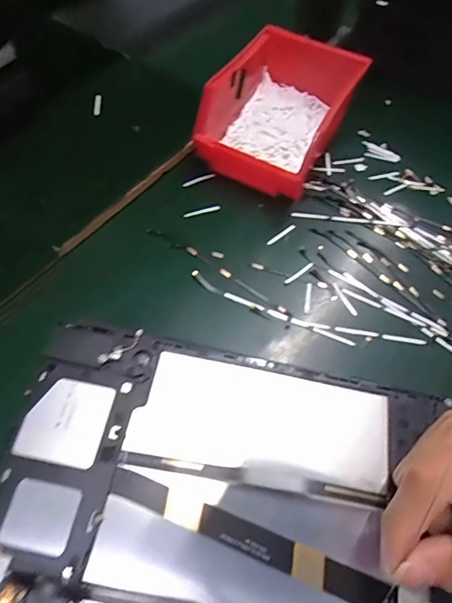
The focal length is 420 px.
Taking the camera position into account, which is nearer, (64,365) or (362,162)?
(64,365)

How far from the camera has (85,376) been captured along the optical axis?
0.230 metres

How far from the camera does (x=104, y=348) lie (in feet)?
0.776

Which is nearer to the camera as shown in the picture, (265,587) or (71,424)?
(265,587)

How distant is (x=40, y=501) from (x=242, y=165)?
28.3 centimetres

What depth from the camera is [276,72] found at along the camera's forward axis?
0.417 meters

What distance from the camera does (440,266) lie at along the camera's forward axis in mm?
347

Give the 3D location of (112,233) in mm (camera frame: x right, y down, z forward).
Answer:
(-94, -56, 346)

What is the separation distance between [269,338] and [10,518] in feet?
0.624

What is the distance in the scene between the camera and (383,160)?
417mm

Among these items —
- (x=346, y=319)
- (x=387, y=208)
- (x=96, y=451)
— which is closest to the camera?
(x=96, y=451)

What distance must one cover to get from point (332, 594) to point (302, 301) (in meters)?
0.188

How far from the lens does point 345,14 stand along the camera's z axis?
58.3 centimetres

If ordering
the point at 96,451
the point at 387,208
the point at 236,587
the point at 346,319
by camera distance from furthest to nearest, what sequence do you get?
the point at 387,208 > the point at 346,319 > the point at 96,451 > the point at 236,587

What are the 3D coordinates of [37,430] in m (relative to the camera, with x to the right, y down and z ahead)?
(-0.097, 0.067, 0.215)

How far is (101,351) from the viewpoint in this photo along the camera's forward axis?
235 mm

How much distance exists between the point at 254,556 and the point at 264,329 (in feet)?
0.505

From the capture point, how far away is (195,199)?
1.242 ft

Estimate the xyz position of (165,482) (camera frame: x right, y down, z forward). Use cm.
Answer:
(-3.0, 9.0, 20.8)

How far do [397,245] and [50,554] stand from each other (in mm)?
327

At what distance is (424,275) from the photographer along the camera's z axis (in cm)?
34.2

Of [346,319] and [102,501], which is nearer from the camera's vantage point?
[102,501]

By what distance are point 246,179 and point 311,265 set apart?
3.77 inches
